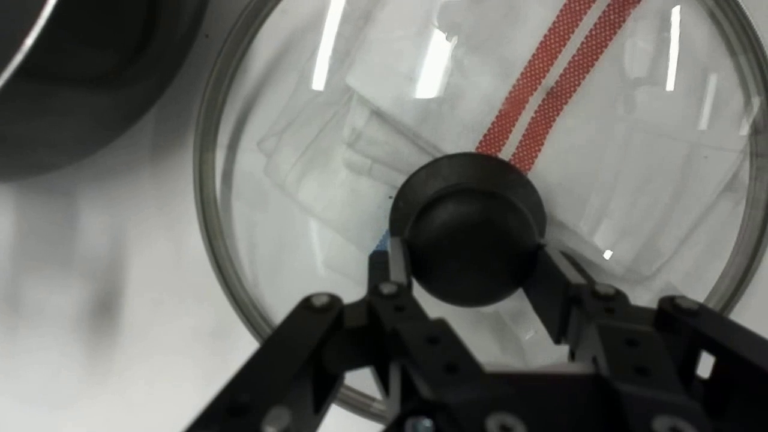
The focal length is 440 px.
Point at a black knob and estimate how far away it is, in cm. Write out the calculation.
Location: (474, 204)
Endpoints: (434, 159), (509, 295)
Apparent size = √((509 - 434)² + (295 - 159)²) = 155 px
True size ≈ 5.9 cm
Depth = focal length × true size / apparent size = 440 × 5.9 / 155 = 16.7 cm
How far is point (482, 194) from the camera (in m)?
0.156
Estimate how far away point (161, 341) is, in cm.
25.3
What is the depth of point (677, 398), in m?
0.080
